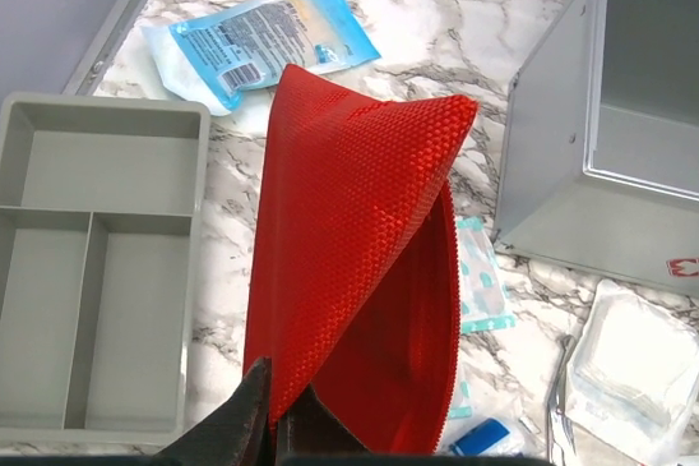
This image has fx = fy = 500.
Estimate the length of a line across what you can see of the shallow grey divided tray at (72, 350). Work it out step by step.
Actual size: about 23.7 cm
Opposite edges: (60, 440), (90, 98)
Apparent size = sqrt((90 - 60)^2 + (440 - 98)^2) = 343 px
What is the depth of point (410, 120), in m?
0.098
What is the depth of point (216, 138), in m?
0.388
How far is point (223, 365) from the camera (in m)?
0.346
